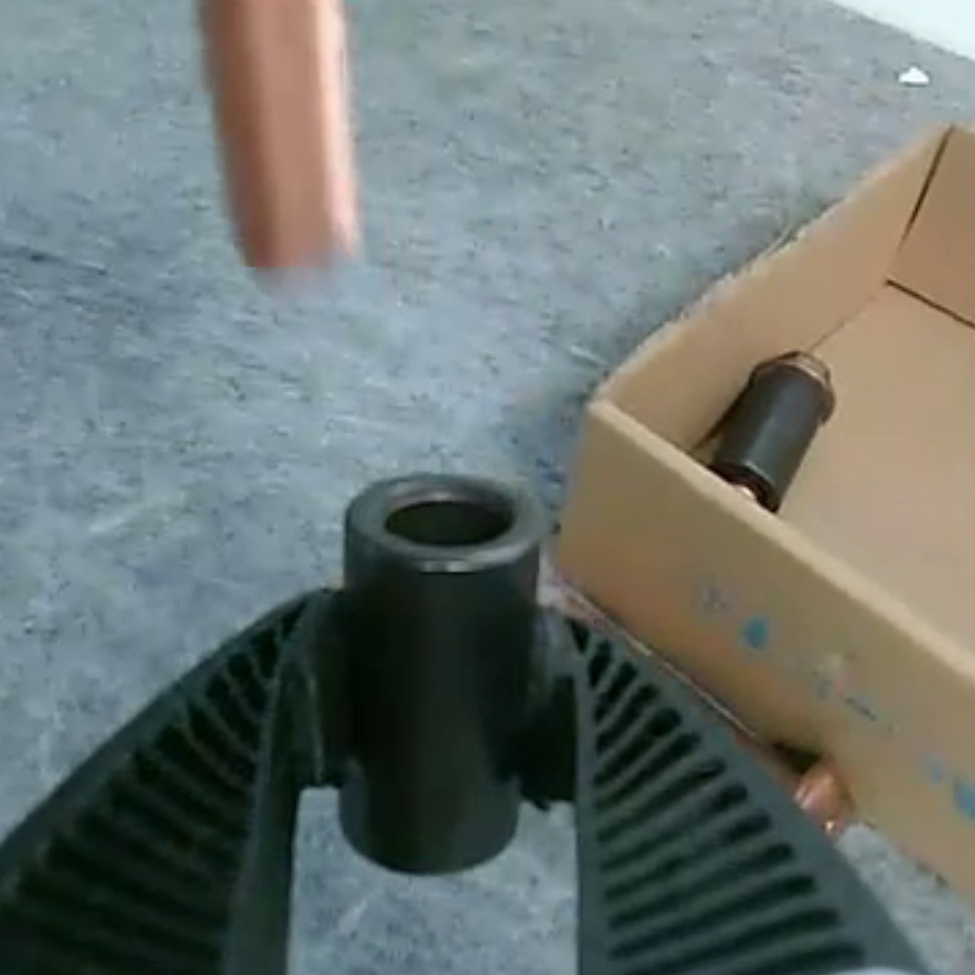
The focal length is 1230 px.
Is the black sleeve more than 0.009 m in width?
Yes.
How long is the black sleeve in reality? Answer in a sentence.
I'd put the black sleeve at 0.038 m.
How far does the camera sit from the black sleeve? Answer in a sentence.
It's 0.108 m away.
